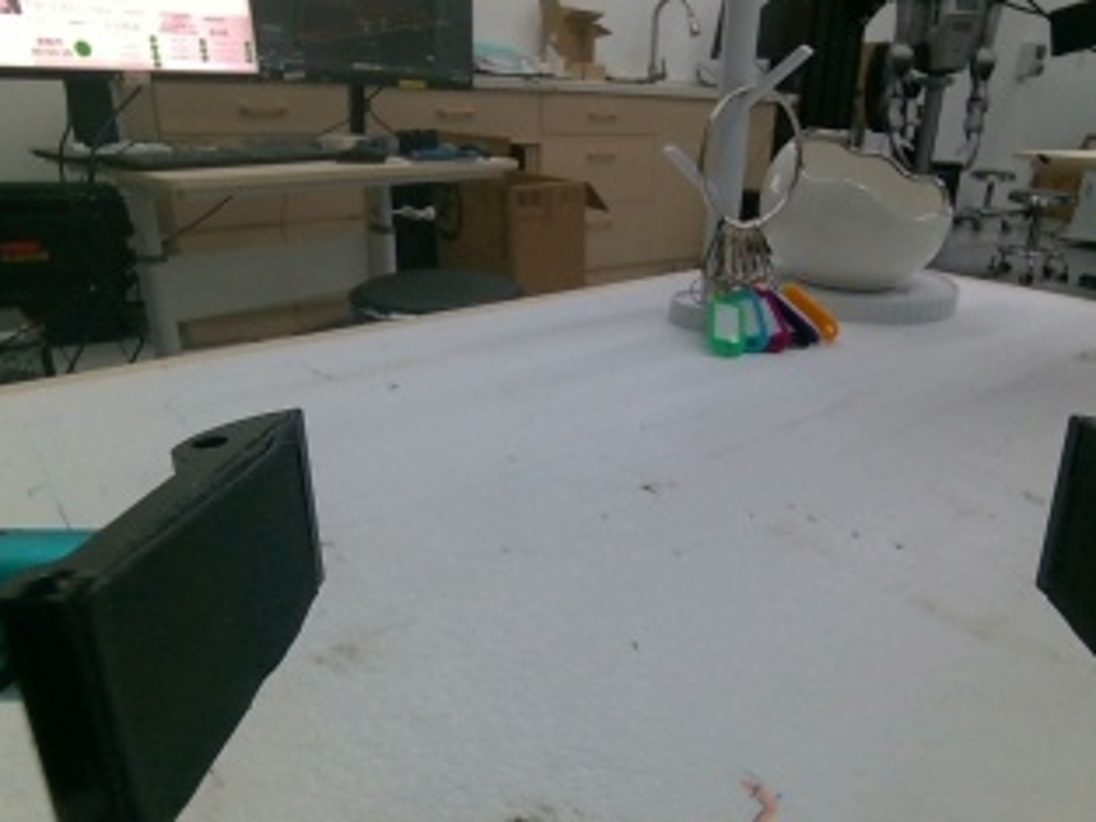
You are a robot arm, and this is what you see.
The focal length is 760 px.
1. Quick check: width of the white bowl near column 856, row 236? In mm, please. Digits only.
127
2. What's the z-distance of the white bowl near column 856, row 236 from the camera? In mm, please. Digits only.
512
